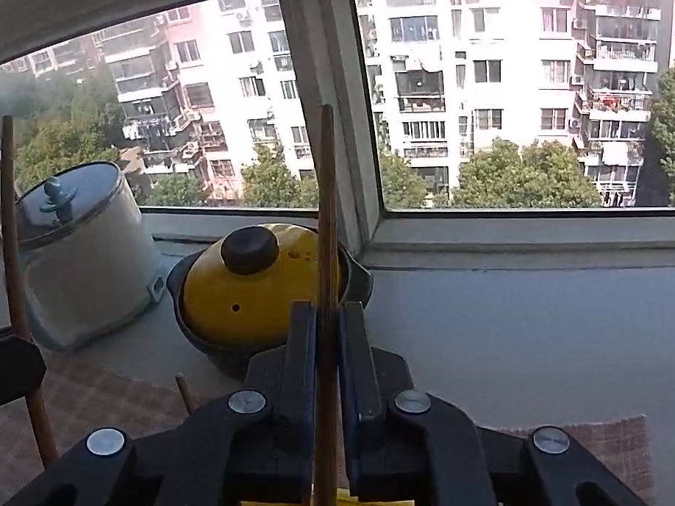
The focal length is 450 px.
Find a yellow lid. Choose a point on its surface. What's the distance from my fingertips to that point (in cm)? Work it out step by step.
Where the fingertips would meet: at (322, 319), depth ≈ 12.9 cm
Yellow lid: at (243, 285), depth ≈ 36.7 cm
Forward = object depth - fingertip depth = 36.7 - 12.9 = 23.8 cm
Right of the fingertips ≈ -6.4 cm
Down from the fingertips ≈ 3.9 cm
Straight-line distance = sqrt(forward^2 + right^2 + down^2) = sqrt(23.8^2 + (-6.4)^2 + 3.9^2) = 25.0 cm
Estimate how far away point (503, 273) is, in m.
0.459
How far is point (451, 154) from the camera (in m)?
0.479
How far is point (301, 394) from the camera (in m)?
0.082
